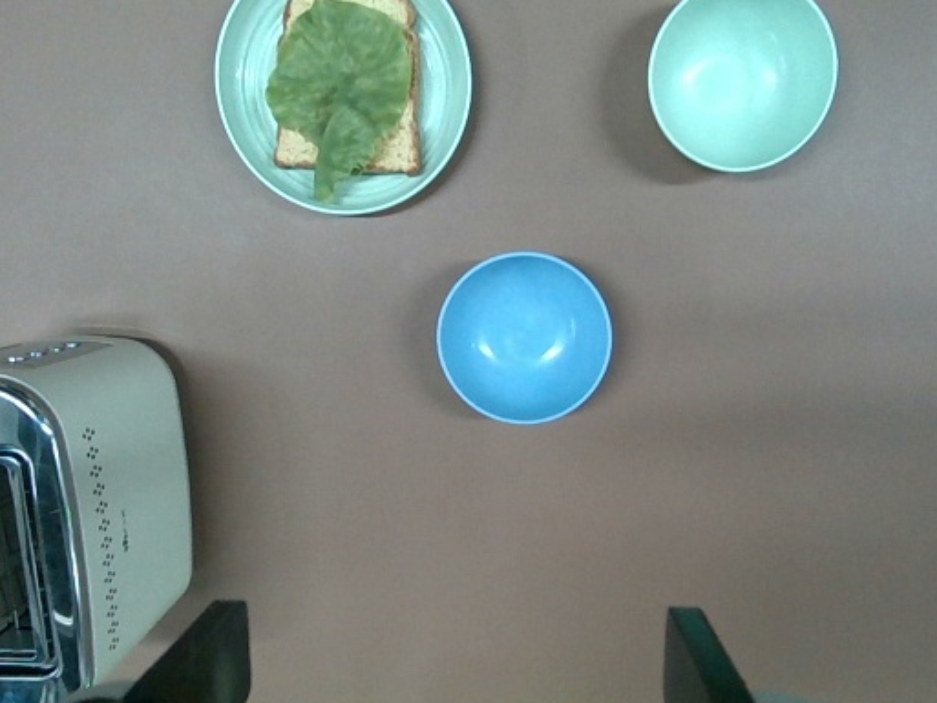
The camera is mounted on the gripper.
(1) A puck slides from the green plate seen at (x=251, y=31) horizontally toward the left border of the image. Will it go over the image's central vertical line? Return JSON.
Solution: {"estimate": "no"}
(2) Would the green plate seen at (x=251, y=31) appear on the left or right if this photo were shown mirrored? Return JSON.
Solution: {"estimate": "right"}
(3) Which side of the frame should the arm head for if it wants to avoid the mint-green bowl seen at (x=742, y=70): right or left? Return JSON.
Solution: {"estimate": "left"}
